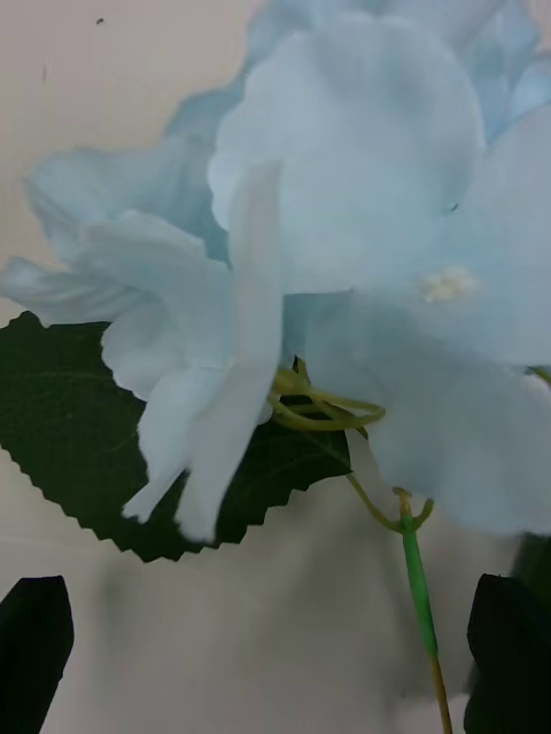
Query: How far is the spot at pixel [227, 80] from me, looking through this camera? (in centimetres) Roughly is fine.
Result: 15 cm
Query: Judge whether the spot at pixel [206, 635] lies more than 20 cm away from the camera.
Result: no
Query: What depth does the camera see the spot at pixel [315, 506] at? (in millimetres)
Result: 152 mm
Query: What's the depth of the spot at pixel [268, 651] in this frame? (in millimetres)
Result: 149 mm
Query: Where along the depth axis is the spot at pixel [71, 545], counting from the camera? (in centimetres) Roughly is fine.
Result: 14 cm
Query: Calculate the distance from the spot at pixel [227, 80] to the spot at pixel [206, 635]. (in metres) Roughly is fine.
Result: 0.18 m
